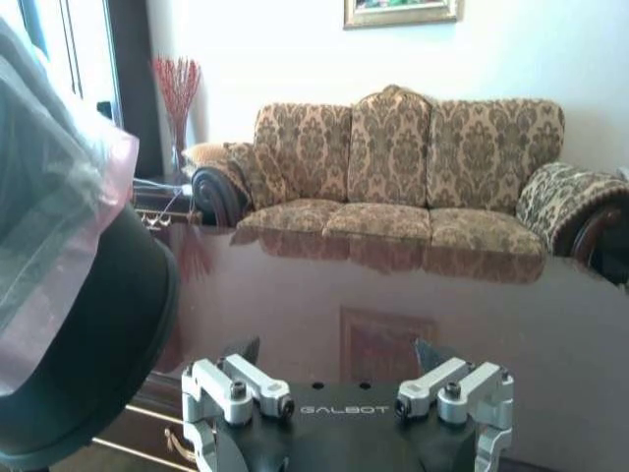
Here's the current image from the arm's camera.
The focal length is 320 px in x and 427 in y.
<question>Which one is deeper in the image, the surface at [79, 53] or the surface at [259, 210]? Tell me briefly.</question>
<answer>That would be the surface at [79, 53].</answer>
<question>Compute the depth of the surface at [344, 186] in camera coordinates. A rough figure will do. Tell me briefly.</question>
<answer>2.3m or so.</answer>
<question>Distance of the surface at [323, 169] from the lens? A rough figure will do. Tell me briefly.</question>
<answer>It's 2.3m away.</answer>
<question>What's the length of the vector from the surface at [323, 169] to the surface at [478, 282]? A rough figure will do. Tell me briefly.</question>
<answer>They're about 1.5m apart.</answer>
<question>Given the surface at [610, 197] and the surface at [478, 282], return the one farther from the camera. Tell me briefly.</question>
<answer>The surface at [610, 197] is further away.</answer>
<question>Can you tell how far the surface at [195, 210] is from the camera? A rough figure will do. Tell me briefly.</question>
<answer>It's roughly 2.0m from the lens.</answer>
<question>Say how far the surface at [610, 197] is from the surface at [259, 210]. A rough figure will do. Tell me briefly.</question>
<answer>Just about 1.7m.</answer>
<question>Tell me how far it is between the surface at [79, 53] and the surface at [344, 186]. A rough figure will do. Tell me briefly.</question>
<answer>About 2.4m apart.</answer>
